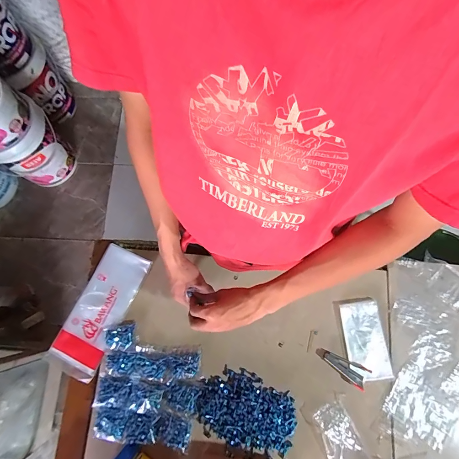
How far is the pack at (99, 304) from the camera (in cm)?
64.9
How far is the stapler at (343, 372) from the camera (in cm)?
60.1
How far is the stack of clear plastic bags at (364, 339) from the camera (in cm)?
61.7
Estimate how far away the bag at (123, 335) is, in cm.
62.5
